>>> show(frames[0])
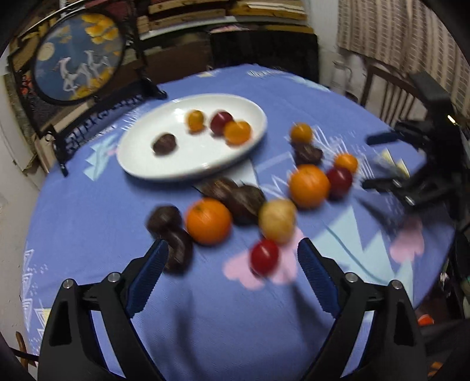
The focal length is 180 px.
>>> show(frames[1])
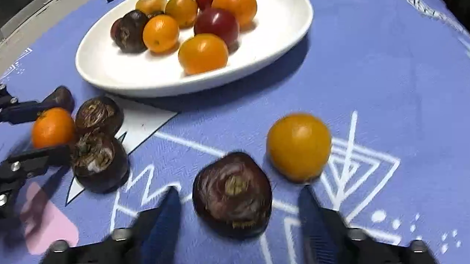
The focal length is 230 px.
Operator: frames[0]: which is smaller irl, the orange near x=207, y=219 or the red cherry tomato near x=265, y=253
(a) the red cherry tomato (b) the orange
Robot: a
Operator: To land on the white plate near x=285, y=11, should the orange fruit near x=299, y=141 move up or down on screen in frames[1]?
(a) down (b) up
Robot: b
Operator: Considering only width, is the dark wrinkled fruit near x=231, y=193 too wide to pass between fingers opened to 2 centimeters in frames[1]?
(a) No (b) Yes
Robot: b
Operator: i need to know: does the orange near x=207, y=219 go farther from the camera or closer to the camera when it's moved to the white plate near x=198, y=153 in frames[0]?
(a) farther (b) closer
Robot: a
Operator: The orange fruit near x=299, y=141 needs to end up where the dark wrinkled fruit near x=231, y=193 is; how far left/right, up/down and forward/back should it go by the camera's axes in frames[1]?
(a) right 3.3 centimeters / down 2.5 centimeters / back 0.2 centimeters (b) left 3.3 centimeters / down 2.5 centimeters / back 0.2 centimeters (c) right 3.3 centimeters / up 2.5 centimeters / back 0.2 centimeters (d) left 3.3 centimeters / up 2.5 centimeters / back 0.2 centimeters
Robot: b
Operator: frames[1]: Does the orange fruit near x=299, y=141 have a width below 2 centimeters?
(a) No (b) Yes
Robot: a
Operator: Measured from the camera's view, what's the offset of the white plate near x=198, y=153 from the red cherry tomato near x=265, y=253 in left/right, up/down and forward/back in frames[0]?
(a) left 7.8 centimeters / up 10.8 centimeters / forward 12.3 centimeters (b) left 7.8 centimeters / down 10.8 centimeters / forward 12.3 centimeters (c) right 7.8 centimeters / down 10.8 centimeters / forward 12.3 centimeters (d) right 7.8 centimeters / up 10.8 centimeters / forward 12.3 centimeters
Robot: a
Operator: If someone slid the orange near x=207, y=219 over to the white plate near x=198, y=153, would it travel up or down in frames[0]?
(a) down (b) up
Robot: b
